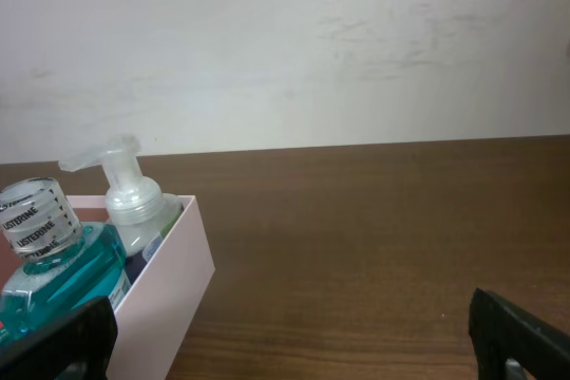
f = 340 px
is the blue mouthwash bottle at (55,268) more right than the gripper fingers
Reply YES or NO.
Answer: NO.
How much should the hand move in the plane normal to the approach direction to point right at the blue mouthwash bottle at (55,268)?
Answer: Move 0.119 metres left and 0.042 metres down.
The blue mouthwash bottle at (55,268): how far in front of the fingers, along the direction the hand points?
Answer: Still 0.074 metres.
